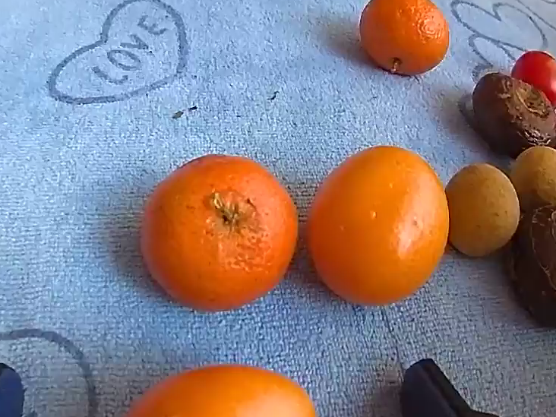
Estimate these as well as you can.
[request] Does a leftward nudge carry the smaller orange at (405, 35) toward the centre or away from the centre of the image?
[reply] toward the centre
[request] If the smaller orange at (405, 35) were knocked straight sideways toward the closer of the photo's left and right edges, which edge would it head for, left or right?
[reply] right
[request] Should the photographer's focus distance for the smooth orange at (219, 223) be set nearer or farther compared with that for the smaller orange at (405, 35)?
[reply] nearer
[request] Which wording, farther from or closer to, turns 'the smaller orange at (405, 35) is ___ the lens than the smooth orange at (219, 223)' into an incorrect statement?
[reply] closer to
